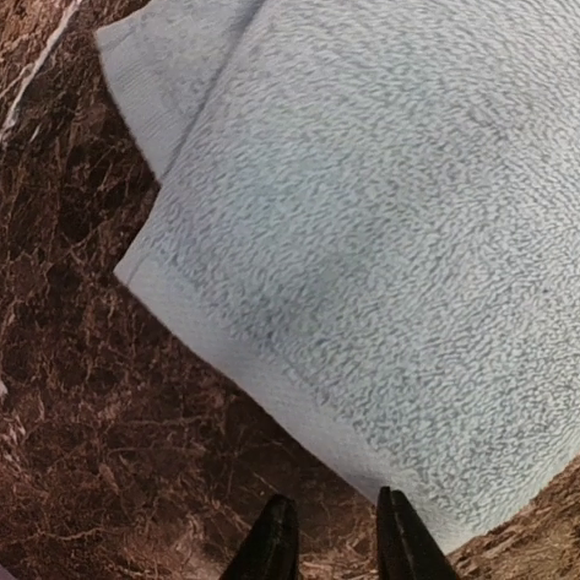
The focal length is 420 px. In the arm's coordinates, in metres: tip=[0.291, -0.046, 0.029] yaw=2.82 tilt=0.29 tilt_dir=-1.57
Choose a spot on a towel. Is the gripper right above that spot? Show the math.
Towel: pixel (438, 225)
Going straight down, the gripper lands at: (343, 470)
Error right in the image ~ 0.023 m
Error up in the image ~ 0.067 m
Image right, in the arm's axes = (cos(yaw), sin(yaw)) = (cos(2.82), sin(2.82)) = (-0.949, 0.316)
Image up, in the arm's axes = (-sin(yaw), cos(yaw)) = (-0.316, -0.949)
Move = error right * image right + error up * image up = 0.023 * (-0.949, 0.316) + 0.067 * (-0.316, -0.949) = (-0.043, -0.056) m
Goal = tip + move = (0.291, -0.046) + (-0.043, -0.056) = (0.248, -0.102) m
Length of the move = sqrt((-0.043)**2 + (-0.056)**2) = 0.071 m
Lined up (within 0.02 m)? 0.071 >= 0.02, so no
